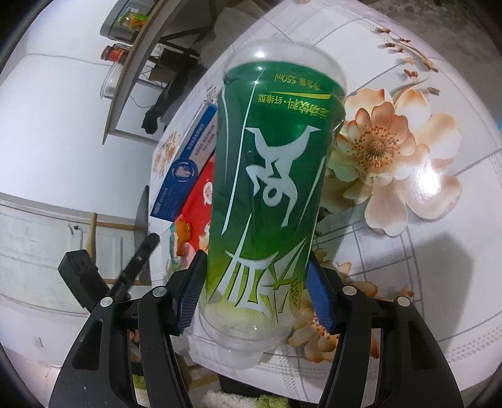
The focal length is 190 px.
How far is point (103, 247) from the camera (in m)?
1.267
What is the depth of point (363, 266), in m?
0.102
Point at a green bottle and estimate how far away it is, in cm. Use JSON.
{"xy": [281, 98], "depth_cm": 6.8}
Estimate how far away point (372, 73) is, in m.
0.106
